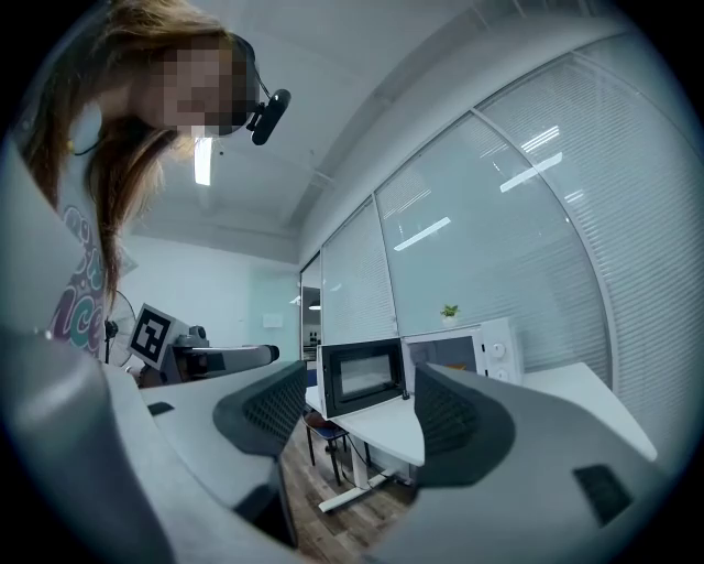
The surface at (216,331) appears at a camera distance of 1886mm.
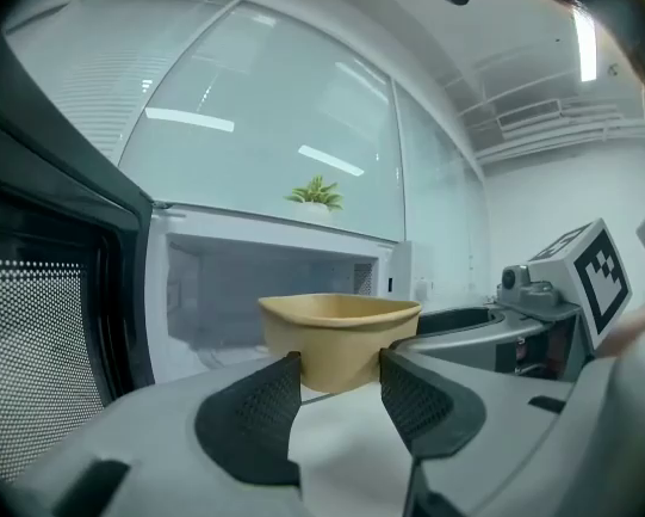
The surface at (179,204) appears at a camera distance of 150mm.
